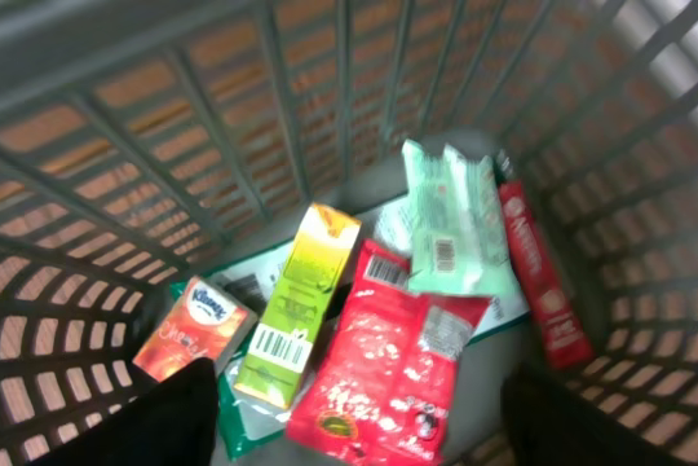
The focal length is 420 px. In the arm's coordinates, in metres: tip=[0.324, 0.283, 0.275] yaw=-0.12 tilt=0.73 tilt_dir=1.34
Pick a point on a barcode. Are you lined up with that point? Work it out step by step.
Barcode: at (275, 347)
Where the gripper would land if it went straight down: (325, 361)
Offset right in the image ≈ -0.033 m
Offset up in the image ≈ 0.008 m
Image right, in the arm's axes = (cos(yaw), sin(yaw)) = (cos(-0.12), sin(-0.12)) = (0.993, -0.120)
Image up, in the arm's axes = (-sin(yaw), cos(yaw)) = (0.120, 0.993)
Move = offset right × image right + offset up × image up = -0.033 × (0.993, -0.120) + 0.008 × (0.120, 0.993) = (-0.032, 0.012) m
Target = tip + move = (0.324, 0.283) + (-0.032, 0.012) = (0.292, 0.295) m
Length of the move = √((-0.032)² + 0.012²) = 0.034 m
Lined up (within 0.02 m)? 0.034 ≥ 0.02, so no
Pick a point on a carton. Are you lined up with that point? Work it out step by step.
Carton: at (270, 374)
Where the gripper would land if it went straight down: (325, 361)
Offset right in the image ≈ -0.035 m
Offset up in the image ≈ -0.008 m
Image right, in the arm's axes = (cos(yaw), sin(yaw)) = (cos(-0.12), sin(-0.12)) = (0.993, -0.120)
Image up, in the arm's axes = (-sin(yaw), cos(yaw)) = (0.120, 0.993)
Move = offset right × image right + offset up × image up = -0.035 × (0.993, -0.120) + (-0.008) × (0.120, 0.993) = (-0.036, -0.004) m
Target = tip + move = (0.324, 0.283) + (-0.036, -0.004) = (0.288, 0.279) m
Length of the move = √((-0.036)² + (-0.004)²) = 0.036 m
Lined up (within 0.02 m)? 0.036 ≥ 0.02, so no
